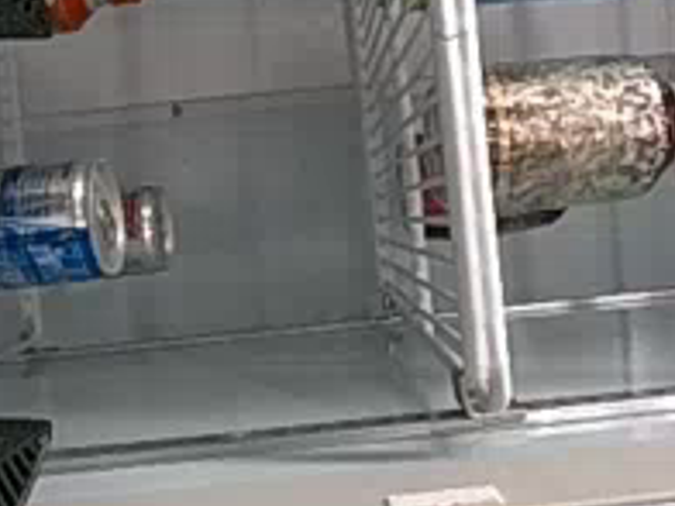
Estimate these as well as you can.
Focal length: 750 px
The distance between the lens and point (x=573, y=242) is 62.4 cm.
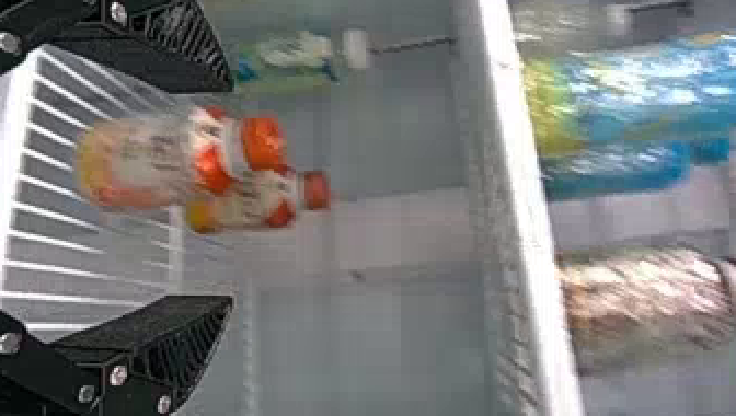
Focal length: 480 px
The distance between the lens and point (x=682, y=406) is 47.6 cm.
